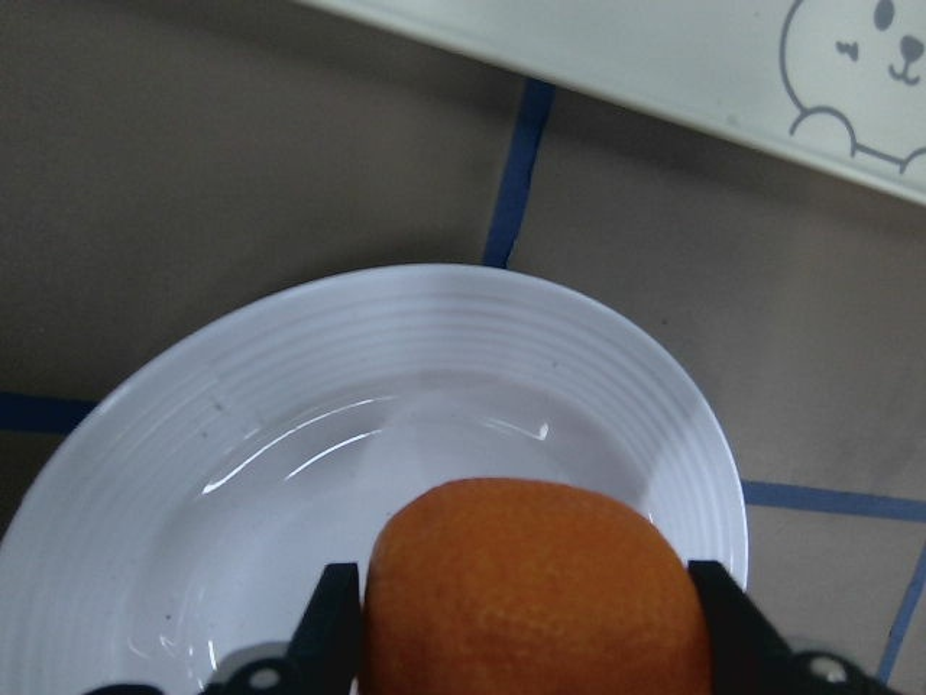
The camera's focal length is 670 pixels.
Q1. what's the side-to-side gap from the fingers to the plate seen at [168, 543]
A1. 3.5 inches left.

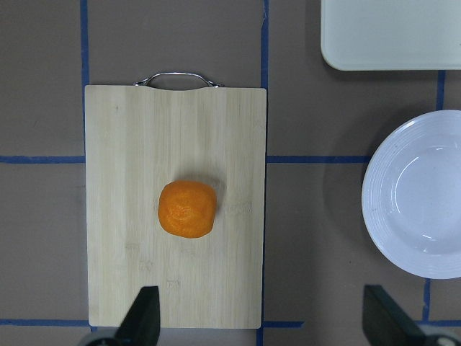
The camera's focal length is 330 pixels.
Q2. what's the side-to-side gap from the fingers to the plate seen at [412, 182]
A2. 9.1 inches right.

